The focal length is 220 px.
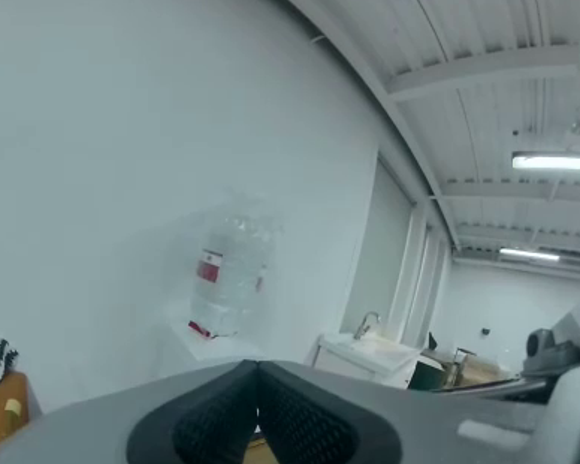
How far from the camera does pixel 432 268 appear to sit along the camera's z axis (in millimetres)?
4004

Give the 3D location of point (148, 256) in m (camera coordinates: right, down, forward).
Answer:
(-0.529, 0.087, 0.743)

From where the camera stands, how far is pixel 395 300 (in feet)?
10.104

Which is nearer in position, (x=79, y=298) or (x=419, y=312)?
(x=79, y=298)

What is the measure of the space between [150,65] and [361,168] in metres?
1.566

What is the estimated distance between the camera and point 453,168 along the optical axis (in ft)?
9.469

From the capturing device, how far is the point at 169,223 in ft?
2.616

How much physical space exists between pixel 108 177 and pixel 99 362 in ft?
2.334

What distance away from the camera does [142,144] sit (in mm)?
714

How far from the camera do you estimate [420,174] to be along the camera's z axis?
3.005 metres

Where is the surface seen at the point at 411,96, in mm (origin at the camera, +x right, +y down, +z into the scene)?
(1053, -1152, 1717)

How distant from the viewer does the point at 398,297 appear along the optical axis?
307.9 centimetres

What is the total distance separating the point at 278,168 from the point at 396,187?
224.4 cm

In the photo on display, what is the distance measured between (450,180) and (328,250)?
2.978m

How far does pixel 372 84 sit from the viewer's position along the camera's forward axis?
170.8 cm

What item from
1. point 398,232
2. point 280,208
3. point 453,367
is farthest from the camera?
point 453,367

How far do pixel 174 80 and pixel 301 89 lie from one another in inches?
30.71

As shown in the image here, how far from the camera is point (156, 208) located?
2.497ft

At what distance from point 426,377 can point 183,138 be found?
2803mm

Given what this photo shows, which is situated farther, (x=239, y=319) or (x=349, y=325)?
(x=349, y=325)

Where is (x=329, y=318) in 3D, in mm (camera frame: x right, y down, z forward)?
(299, 620, 1575)

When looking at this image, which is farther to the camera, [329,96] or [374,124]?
[374,124]

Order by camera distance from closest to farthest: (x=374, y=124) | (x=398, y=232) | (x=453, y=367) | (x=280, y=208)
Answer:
(x=280, y=208) → (x=374, y=124) → (x=398, y=232) → (x=453, y=367)
